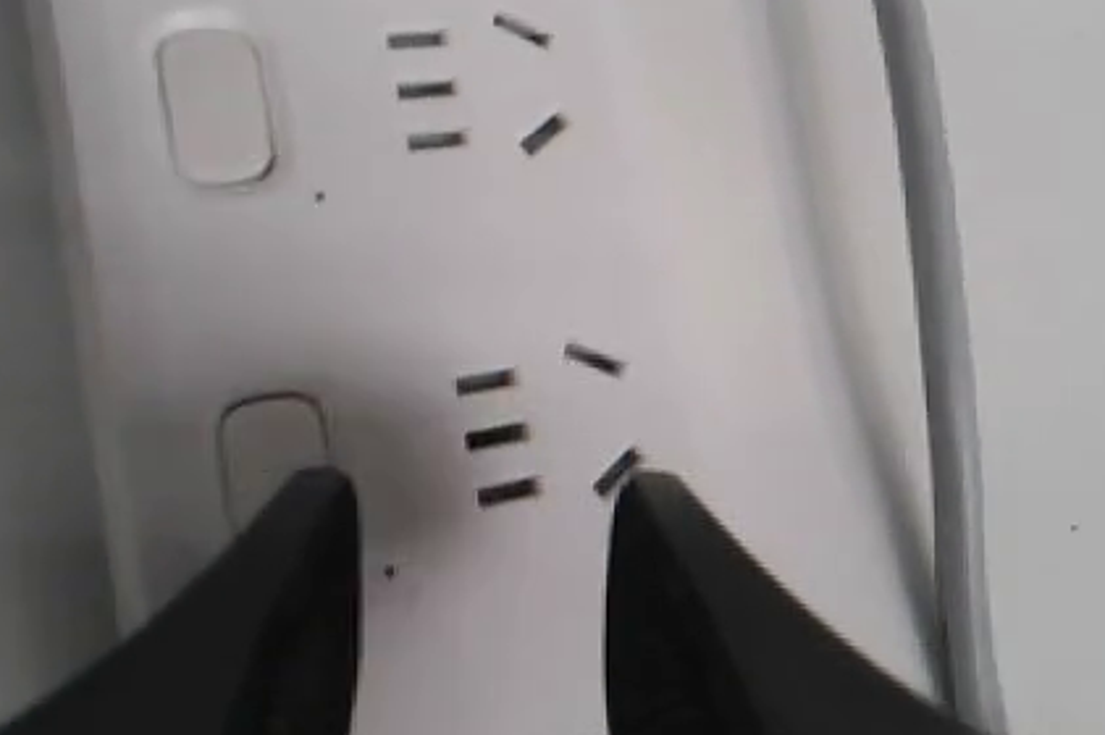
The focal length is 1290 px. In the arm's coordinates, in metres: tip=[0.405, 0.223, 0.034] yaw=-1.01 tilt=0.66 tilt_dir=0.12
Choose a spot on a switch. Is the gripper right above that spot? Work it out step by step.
Switch: at (261, 439)
Going straight down, the gripper lands at: (412, 620)
Offset right in the image ≈ -0.017 m
Offset up in the image ≈ 0.019 m
Image right, in the arm's axes = (cos(yaw), sin(yaw)) = (cos(-1.01), sin(-1.01)) = (0.532, -0.847)
Image up, in the arm's axes = (-sin(yaw), cos(yaw)) = (0.847, 0.532)
Move = offset right × image right + offset up × image up = -0.017 × (0.532, -0.847) + 0.019 × (0.847, 0.532) = (0.007, 0.025) m
Goal = tip + move = (0.405, 0.223) + (0.007, 0.025) = (0.412, 0.248) m
Length of the move = √(0.007² + 0.025²) = 0.026 m
Lined up (within 0.02 m)? 0.026 ≥ 0.02, so no
